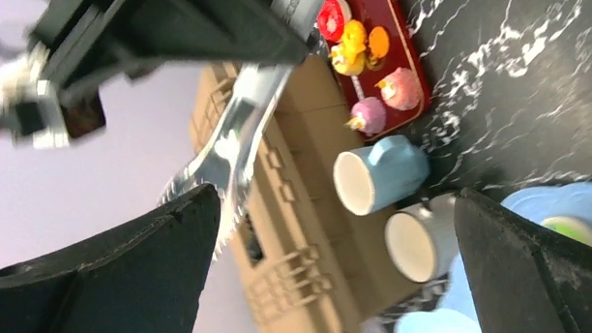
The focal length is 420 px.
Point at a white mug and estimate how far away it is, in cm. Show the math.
Pixel: (420, 228)
Edge pixels: (416, 204), (439, 276)
Size in the image = sqrt((439 - 416)^2 + (276 - 204)^2) = 76 px
Actual size: about 8.4 cm
Distance from the camera = focal length * actual size / size in the image = 420 * 8.4 / 76 = 46.4 cm
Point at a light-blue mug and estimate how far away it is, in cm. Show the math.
Pixel: (379, 170)
Edge pixels: (337, 189), (427, 157)
Size in the image = sqrt((427 - 337)^2 + (189 - 157)^2) = 96 px
Actual size: about 12.8 cm
Distance from the camera = focal length * actual size / size in the image = 420 * 12.8 / 96 = 56.0 cm
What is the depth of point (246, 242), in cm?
62.7
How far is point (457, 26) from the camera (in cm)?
49.2
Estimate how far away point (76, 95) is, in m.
0.204
